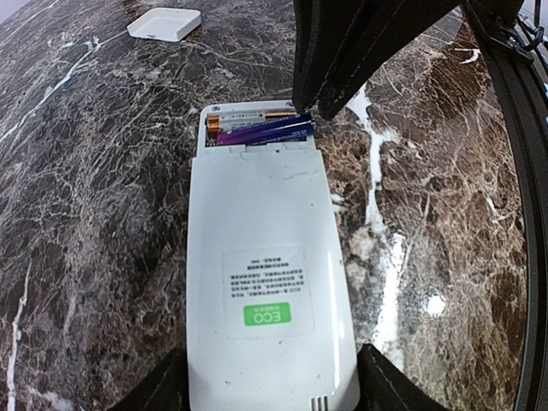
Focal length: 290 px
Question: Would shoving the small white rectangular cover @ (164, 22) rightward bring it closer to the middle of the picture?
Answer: yes

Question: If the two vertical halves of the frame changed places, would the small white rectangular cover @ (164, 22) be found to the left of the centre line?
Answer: no

